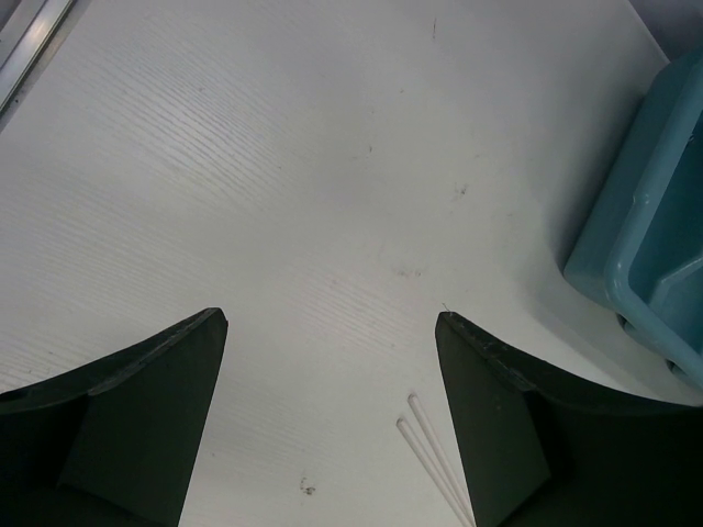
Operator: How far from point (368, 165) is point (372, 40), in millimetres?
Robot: 93
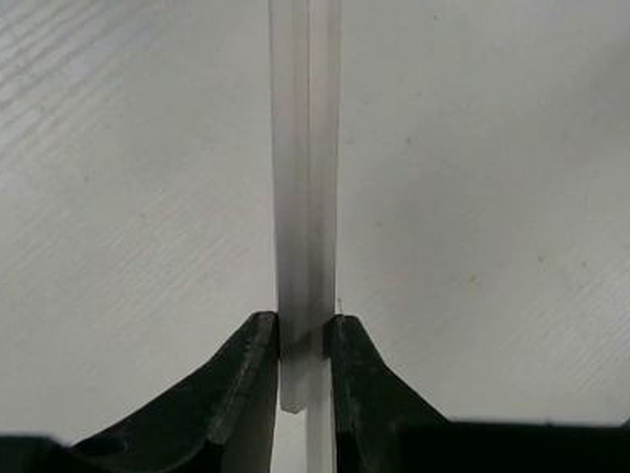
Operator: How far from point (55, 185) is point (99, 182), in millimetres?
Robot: 17
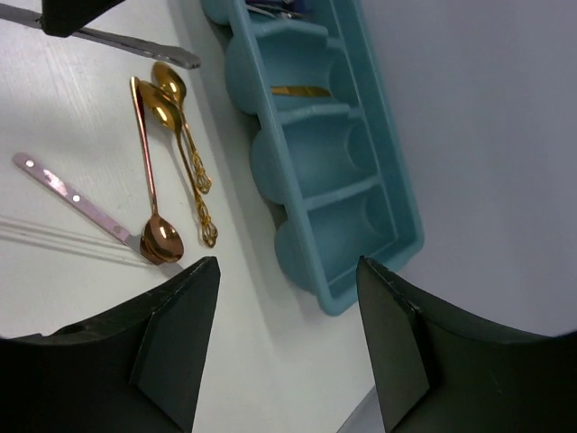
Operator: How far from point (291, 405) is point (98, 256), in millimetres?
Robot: 313
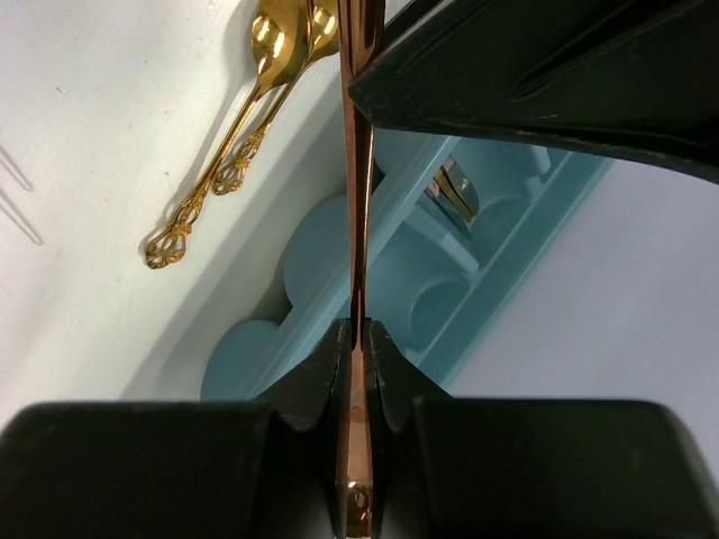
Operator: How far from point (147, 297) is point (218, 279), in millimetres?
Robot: 52
